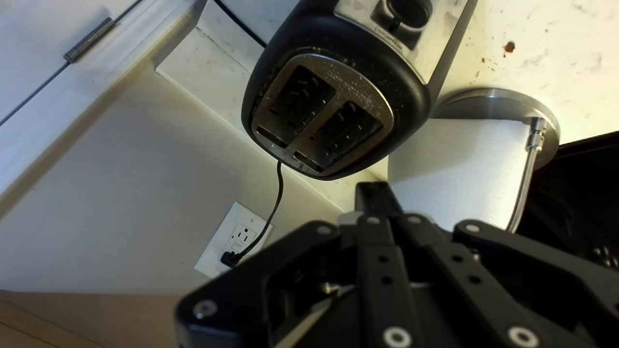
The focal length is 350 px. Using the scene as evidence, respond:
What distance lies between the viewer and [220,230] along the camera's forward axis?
0.585 meters

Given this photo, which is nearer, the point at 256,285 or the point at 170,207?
the point at 256,285

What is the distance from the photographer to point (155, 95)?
1.859 feet

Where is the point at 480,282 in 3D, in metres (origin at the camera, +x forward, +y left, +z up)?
(0.088, -0.042, -0.027)

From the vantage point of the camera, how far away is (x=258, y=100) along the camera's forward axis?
14.40 inches

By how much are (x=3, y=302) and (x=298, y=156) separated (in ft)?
1.336

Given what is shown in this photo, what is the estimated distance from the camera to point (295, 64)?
0.302 metres

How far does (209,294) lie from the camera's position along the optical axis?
3.60 inches

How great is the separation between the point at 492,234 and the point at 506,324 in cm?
4.9

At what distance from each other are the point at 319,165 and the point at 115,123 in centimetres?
32.6

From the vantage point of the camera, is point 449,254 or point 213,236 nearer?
point 449,254

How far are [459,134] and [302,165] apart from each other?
218mm

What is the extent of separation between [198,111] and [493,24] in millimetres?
444

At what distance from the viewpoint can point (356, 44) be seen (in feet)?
0.865

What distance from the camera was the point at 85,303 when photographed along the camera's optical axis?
482 millimetres

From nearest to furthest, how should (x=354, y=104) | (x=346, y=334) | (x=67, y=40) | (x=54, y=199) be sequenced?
1. (x=346, y=334)
2. (x=354, y=104)
3. (x=54, y=199)
4. (x=67, y=40)

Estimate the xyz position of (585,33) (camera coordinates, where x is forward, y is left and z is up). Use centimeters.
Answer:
(35.3, -27.2, 14.1)

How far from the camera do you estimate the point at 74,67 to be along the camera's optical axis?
0.522m

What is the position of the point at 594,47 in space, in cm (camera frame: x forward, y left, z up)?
(36.0, -28.7, 12.9)

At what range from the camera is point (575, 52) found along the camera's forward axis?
1.218 feet

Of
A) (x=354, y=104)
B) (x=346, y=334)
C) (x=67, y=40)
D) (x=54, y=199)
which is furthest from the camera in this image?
(x=67, y=40)

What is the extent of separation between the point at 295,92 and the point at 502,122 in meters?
0.283

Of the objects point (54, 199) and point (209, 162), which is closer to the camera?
point (54, 199)
